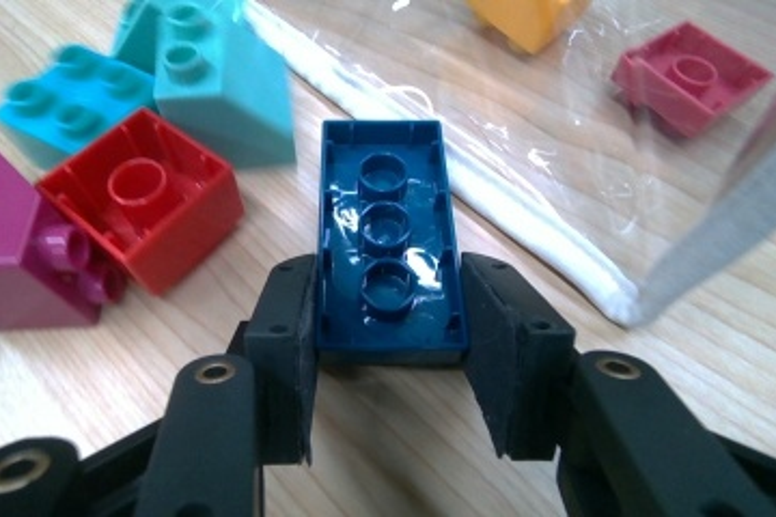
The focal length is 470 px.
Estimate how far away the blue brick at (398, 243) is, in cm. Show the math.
Real size ≈ 2.7 cm
Edges: (320, 243), (453, 243)
Apparent size = 453 - 320 = 133 px
Depth = focal length · real size / apparent size = 470 · 2.7 / 133 = 9.5 cm
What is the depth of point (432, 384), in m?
0.106
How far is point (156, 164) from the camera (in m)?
0.108
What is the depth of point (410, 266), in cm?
9.5
